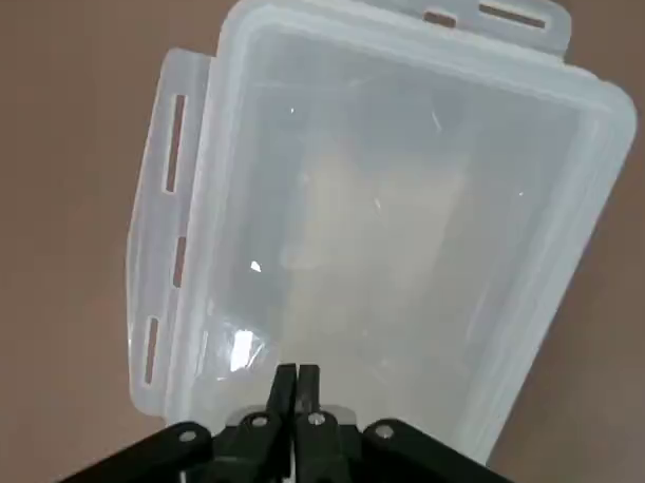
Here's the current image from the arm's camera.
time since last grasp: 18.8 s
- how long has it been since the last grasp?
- it's been 18.8 seconds since the last grasp.
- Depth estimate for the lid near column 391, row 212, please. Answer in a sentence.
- Its depth is about 9.9 in.
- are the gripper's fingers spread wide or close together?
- close together
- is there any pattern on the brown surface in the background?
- no, it looks plain brown with no clear pattern.
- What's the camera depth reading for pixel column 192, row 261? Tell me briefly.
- 9.8 in.
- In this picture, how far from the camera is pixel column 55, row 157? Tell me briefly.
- About 10.6 in.
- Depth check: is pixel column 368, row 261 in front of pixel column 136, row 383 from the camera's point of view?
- Yes.
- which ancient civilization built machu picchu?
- the inca
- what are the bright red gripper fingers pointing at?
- the gripper fingers are black, not red, and they point at the clear plastic piece
